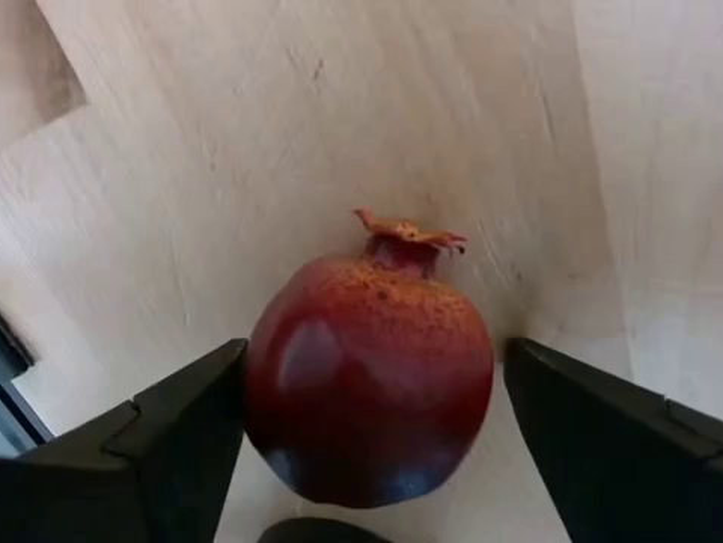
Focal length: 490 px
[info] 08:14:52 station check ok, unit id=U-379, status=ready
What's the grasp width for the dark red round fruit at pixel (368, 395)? 1.8 inches
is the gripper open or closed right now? it's open, with its two fingers spread apart on either side of the fruit.
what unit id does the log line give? the log line gives the unit id as U-379.
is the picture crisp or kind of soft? it's kind of soft and a bit blurry, though the main things are still easy to make out.
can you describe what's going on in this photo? a dark red pomegranate with a dried crown sits on a pale wooden surface. black gripper fingers come in from the lower left and lower right, on both sides of it. part of another dark object shows at the left edge.
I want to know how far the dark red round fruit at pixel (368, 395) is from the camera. 3.2 inches
